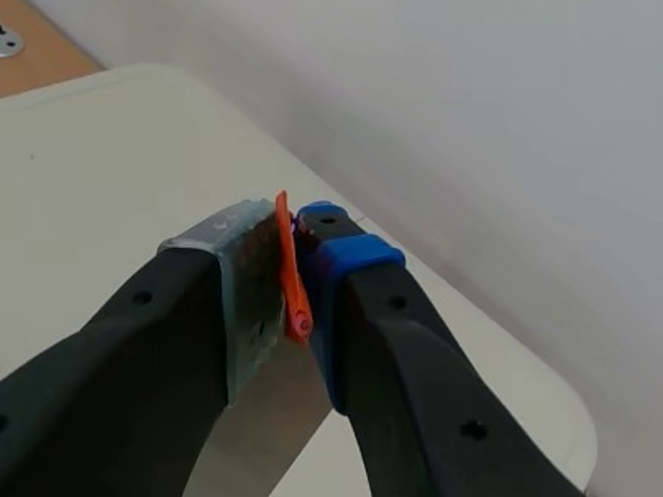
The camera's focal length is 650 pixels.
(1) The point at (28, 68) to the point at (173, 255), how far? Report lengths in centimetres.
Solution: 93.3
(2) Would the point at (117, 138) be more than 70 centimetres from the camera in this shot?
Solution: No
(3) Could you estimate how far the point at (649, 333) is from the camera? Report lengths in centimetres.
Solution: 62.9
(4) Range to the point at (28, 68)? Report lengths in centimetres.
Solution: 90.3
